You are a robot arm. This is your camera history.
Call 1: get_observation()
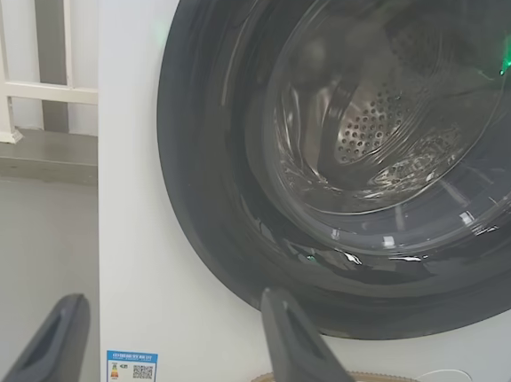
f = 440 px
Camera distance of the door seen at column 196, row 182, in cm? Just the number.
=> 38.8
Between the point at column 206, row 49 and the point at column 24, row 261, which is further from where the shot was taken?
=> point at column 24, row 261
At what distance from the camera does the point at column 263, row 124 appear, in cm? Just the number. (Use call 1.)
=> 41.3
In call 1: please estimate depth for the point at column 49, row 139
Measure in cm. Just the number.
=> 116.9
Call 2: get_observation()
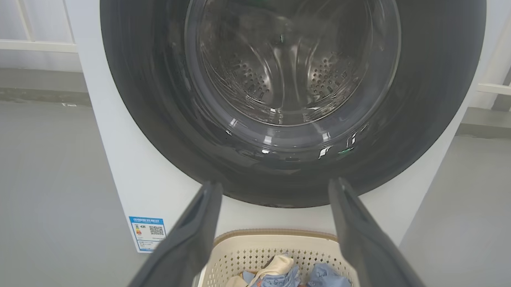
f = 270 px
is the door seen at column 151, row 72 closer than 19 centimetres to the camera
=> No.
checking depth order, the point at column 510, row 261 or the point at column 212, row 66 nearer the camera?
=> point at column 212, row 66
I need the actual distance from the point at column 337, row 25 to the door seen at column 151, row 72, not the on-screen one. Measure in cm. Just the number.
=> 26.4
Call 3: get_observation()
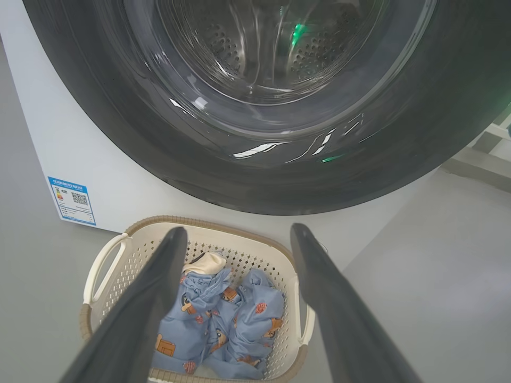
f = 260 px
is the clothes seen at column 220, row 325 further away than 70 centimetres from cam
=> No.
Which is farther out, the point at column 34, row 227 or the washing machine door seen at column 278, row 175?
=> point at column 34, row 227
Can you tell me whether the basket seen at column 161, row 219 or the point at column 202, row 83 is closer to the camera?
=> point at column 202, row 83
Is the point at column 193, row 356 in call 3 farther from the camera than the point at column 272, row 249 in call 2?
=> No.
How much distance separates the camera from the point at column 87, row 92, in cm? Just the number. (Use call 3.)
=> 27.6
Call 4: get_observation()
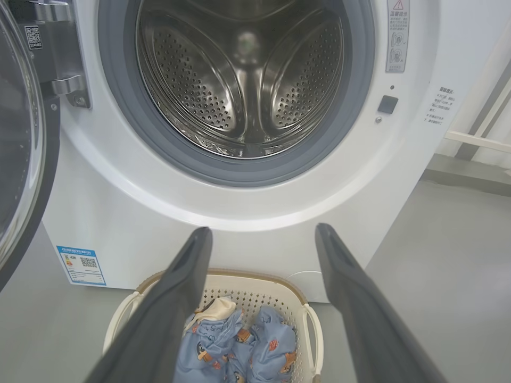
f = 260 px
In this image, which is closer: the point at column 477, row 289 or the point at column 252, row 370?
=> point at column 252, row 370
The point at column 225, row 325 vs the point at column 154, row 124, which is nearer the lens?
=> point at column 154, row 124
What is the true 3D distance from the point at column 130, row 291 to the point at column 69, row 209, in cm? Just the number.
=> 22.4
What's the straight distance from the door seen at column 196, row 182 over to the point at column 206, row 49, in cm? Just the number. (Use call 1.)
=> 11.2
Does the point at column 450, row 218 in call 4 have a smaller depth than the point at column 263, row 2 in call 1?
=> No.
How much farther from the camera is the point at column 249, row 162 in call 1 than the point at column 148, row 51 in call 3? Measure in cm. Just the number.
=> 14.1
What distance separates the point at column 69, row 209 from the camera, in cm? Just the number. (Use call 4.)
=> 40.0
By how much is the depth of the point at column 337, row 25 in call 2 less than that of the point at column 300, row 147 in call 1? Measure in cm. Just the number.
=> 9.6
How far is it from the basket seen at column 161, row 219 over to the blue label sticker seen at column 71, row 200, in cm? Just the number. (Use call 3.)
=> 16.8
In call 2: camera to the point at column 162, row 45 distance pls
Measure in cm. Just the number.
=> 36.1
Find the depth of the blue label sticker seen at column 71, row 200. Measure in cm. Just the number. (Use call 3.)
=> 43.3
